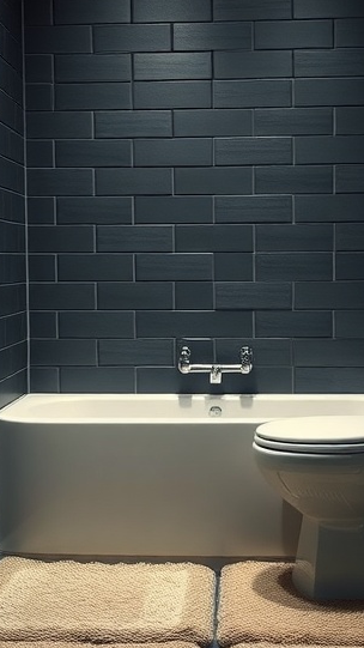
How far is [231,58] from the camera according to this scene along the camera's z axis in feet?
13.8

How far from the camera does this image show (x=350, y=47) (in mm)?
4167

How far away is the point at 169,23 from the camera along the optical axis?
166 inches

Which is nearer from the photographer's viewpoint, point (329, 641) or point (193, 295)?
point (329, 641)

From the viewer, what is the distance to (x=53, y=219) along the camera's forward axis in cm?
428

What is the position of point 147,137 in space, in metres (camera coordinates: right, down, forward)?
(-0.14, -0.76, 4.23)

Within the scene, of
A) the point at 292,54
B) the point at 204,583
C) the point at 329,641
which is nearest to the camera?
the point at 329,641

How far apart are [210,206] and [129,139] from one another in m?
0.43

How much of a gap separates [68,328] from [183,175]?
788 millimetres

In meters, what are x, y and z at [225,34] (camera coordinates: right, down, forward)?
(0.18, -1.17, 4.19)

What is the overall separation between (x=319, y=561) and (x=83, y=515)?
36.4 inches

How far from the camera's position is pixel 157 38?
4208 millimetres

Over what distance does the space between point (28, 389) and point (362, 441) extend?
5.54 ft

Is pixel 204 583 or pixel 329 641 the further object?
pixel 204 583

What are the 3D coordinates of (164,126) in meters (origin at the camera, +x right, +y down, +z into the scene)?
(-0.07, -0.80, 4.22)

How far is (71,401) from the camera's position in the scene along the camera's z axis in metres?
4.17

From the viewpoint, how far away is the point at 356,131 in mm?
4177

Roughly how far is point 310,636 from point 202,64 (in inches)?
92.1

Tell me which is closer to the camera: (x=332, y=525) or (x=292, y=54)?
(x=332, y=525)

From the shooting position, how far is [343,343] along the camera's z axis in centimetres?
421

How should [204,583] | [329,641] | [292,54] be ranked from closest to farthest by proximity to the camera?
[329,641]
[204,583]
[292,54]

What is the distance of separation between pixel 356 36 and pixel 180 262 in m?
1.15

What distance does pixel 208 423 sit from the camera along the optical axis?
145 inches
